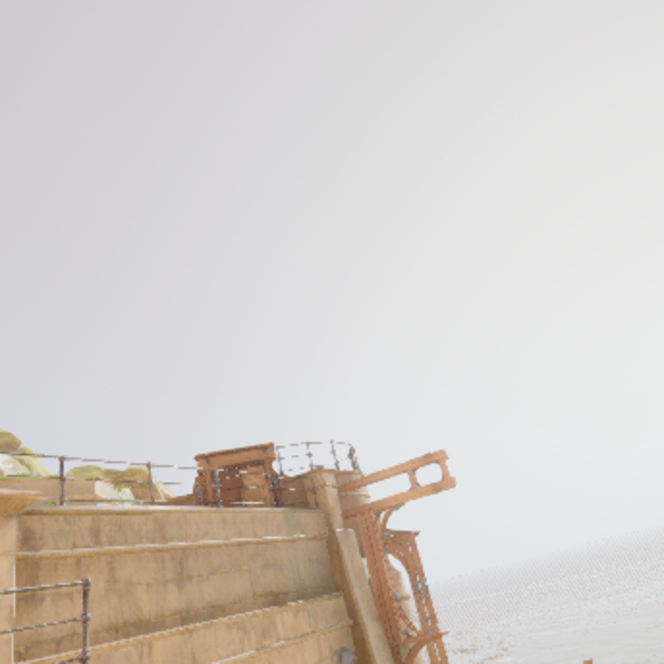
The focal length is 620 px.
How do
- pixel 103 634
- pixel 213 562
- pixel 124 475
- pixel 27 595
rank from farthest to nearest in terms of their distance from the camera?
pixel 124 475, pixel 213 562, pixel 103 634, pixel 27 595

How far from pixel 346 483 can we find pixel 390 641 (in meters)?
4.17

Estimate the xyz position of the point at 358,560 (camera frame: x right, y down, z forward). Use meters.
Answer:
(0.67, 6.20, 18.16)

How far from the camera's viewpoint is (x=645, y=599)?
64.8 m

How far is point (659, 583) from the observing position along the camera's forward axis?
254ft

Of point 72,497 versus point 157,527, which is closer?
point 157,527

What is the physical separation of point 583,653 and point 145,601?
39724 mm

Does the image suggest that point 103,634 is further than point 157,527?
No

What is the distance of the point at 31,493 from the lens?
9.38 meters

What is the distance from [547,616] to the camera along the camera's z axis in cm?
7232

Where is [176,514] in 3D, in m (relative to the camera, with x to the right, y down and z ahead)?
(-3.20, 3.64, 13.18)

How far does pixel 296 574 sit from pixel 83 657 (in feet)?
30.9

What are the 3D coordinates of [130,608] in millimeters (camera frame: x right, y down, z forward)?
(-3535, 4726, 11429)

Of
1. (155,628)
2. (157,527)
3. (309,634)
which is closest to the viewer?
(155,628)

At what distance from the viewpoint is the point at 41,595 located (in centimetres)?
1004

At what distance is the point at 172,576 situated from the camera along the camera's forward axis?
1254cm

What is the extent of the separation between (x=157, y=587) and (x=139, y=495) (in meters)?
12.1

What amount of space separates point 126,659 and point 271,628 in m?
4.14

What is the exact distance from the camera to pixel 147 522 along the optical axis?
1242 centimetres

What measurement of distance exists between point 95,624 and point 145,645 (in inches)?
39.9

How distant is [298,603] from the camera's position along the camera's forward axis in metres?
15.4

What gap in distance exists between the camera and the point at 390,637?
1777 cm

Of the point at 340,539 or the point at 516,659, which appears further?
the point at 516,659
